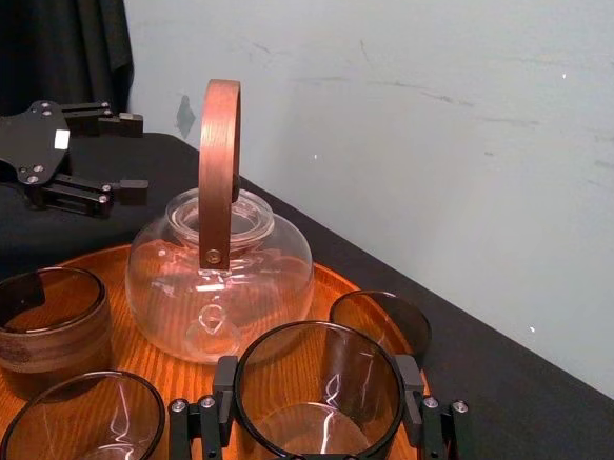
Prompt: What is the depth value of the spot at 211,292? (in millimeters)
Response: From where the picture was taken, the spot at 211,292 is about 257 mm away.

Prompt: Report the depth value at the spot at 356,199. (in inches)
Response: From where the picture was taken, the spot at 356,199 is about 18.5 in away.

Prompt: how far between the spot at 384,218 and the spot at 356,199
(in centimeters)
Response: Going straight from the spot at 384,218 to the spot at 356,199 covers 4.3 cm.

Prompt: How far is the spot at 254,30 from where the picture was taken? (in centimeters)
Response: From the lens, the spot at 254,30 is about 53.7 cm away.

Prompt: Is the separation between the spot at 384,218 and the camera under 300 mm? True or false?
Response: False

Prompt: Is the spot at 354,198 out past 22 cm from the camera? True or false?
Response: True

